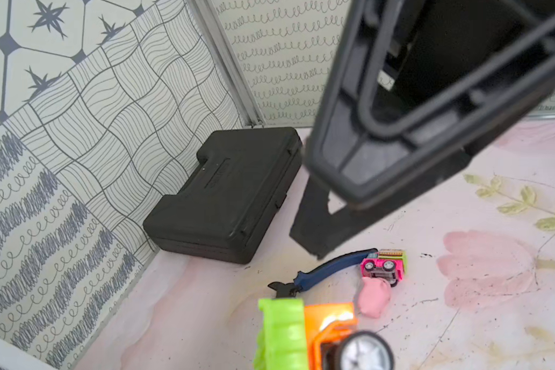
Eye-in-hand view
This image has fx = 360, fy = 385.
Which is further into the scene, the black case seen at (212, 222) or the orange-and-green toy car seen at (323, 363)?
The black case.
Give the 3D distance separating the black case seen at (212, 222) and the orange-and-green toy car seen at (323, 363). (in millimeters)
448 mm.
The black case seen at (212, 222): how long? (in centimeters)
23.3 cm.
